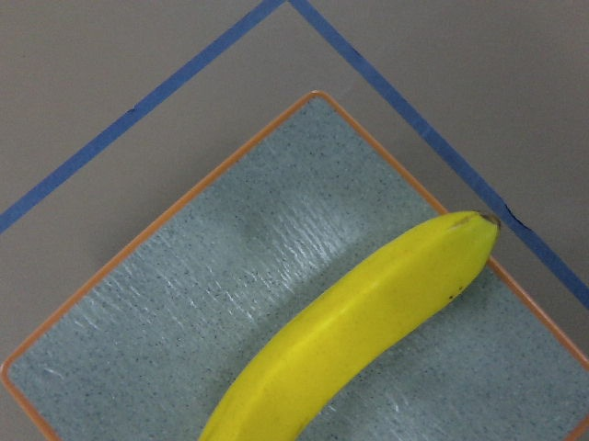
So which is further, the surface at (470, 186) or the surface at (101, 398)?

the surface at (470, 186)

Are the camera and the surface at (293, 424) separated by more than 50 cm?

no

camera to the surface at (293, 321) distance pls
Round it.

20 cm

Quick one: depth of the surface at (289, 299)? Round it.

21 cm

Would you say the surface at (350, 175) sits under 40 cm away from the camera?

yes

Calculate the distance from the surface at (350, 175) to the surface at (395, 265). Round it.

5 cm

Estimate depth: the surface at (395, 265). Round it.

19 cm

